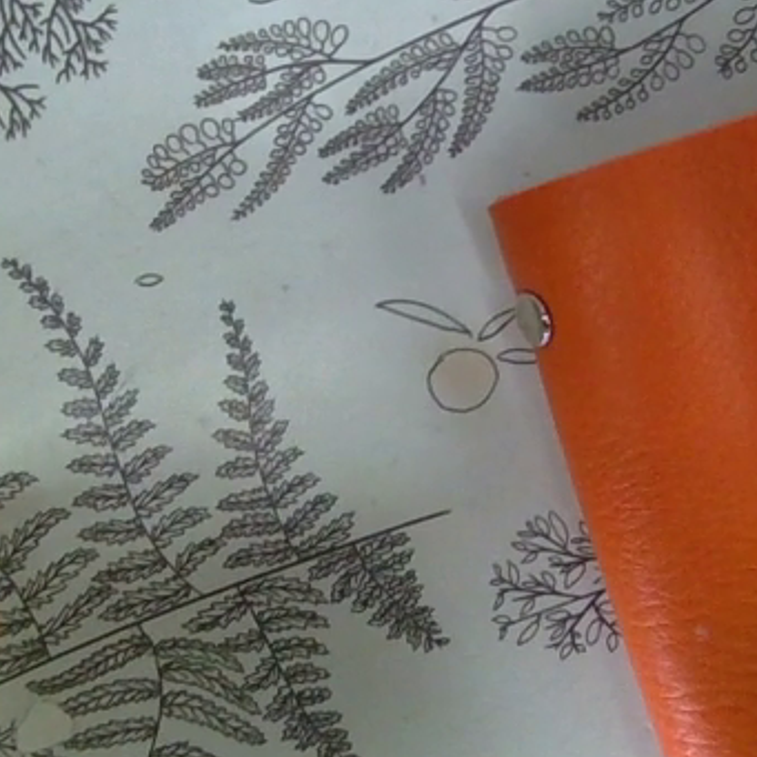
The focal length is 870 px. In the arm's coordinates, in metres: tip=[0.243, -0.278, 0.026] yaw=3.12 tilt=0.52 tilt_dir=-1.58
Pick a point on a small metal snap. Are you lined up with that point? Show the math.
Small metal snap: pixel (533, 316)
Going straight down, the gripper lands at: (417, 550)
Gap right in the picture ≈ 0.014 m
Gap up in the picture ≈ 0.028 m
Picture right, in the arm's axes = (cos(yaw), sin(yaw)) = (cos(3.12), sin(3.12)) = (-1.000, 0.022)
Picture up, in the arm's axes = (-sin(yaw), cos(yaw)) = (-0.022, -1.000)
Move = gap right * picture right + gap up * picture up = 0.014 * (-1.000, 0.022) + 0.028 * (-0.022, -1.000) = (-0.015, -0.028) m
Target = tip + move = (0.243, -0.278) + (-0.015, -0.028) = (0.228, -0.306) m
Length of the move = sqrt((-0.015)^2 + (-0.028)^2) = 0.032 m
Lined up (within 0.02 m)? 0.032 >= 0.02, so no
